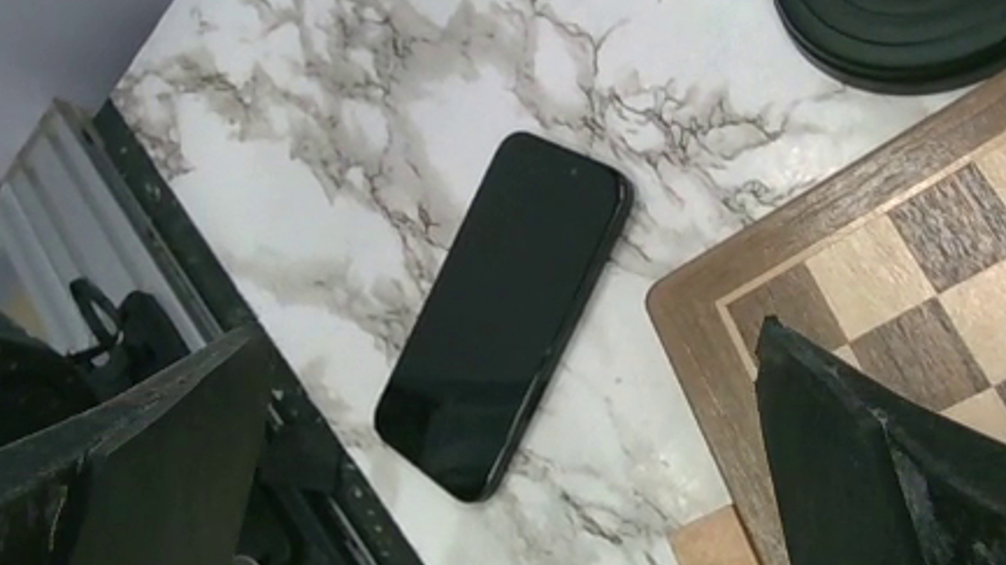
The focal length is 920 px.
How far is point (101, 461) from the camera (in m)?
0.095
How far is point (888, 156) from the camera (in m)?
0.293
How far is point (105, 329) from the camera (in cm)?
50.9
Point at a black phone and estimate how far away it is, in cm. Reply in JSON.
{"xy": [549, 212], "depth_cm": 37.6}
